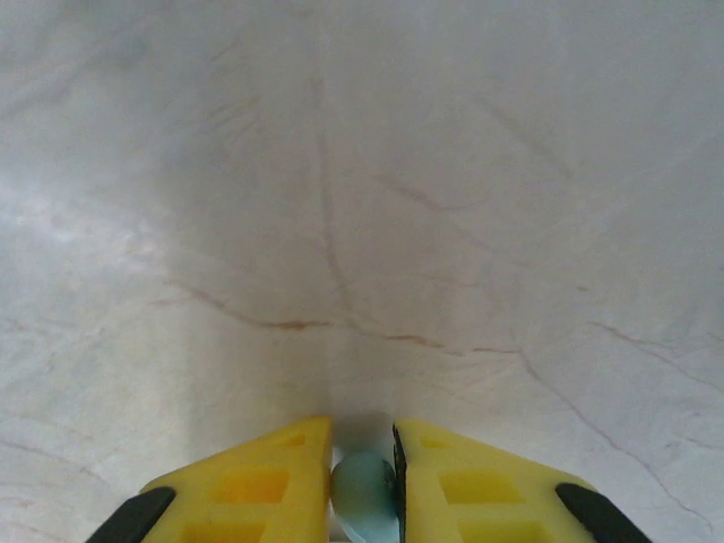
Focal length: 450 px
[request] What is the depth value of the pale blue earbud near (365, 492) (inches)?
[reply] ~3 in.
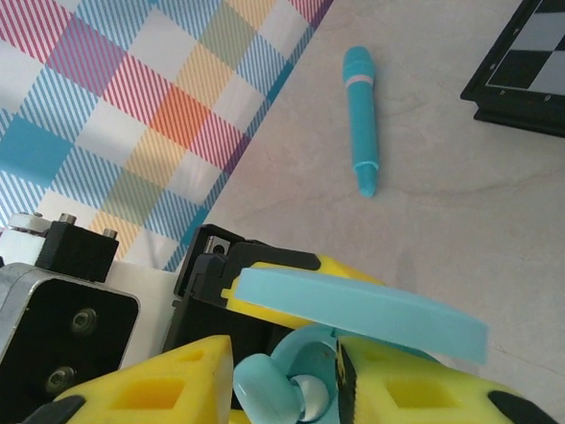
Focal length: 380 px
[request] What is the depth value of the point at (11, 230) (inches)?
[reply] ~5 in.
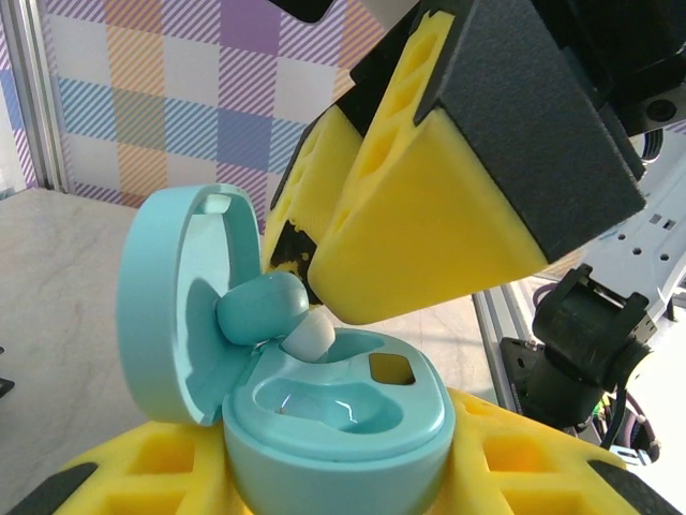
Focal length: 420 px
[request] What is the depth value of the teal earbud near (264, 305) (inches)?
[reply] ~3 in.
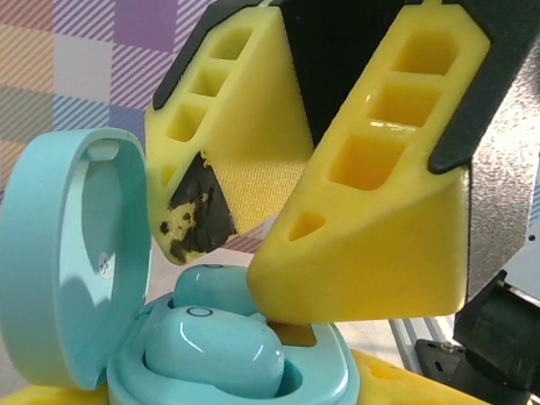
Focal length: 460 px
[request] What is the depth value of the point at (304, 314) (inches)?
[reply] ~3 in.
